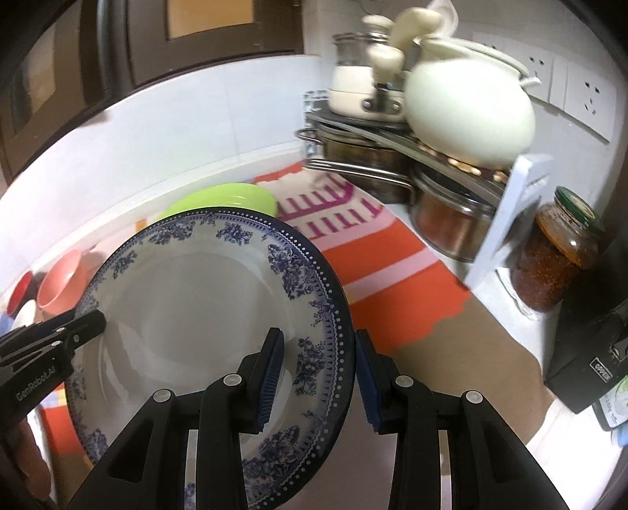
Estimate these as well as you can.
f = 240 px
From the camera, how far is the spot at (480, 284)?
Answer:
0.251 meters
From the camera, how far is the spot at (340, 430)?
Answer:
0.087 meters
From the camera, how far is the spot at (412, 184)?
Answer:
0.292 meters
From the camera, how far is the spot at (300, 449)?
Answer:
0.081 meters
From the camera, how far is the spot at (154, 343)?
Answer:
0.123 meters
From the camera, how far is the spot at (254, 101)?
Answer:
0.344 meters
